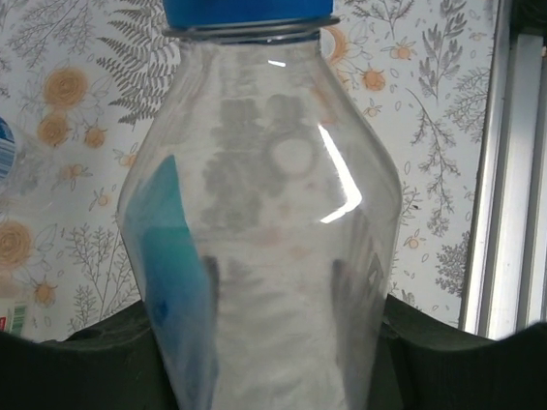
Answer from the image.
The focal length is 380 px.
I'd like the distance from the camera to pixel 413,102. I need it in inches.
13.1 in

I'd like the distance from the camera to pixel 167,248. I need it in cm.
6.7 cm

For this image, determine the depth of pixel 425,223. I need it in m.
0.313 m

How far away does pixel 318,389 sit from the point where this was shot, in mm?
70 mm

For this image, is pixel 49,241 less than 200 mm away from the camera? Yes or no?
no

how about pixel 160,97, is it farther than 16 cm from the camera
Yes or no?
yes

